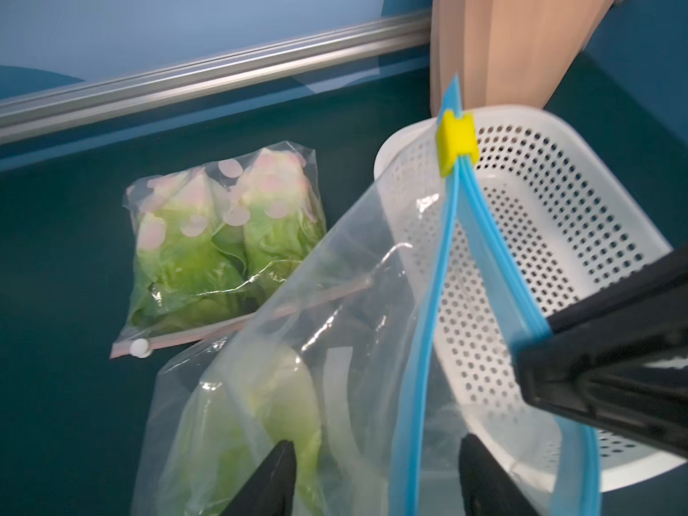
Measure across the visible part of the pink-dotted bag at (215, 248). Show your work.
Real size ≈ 16.2 cm
Opposite edges: (194, 166), (235, 325)
Size in the image = √((235 - 194)² + (325 - 166)²) = 164 px
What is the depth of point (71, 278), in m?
0.340
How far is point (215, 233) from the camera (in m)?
0.263
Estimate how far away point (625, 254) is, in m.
0.296
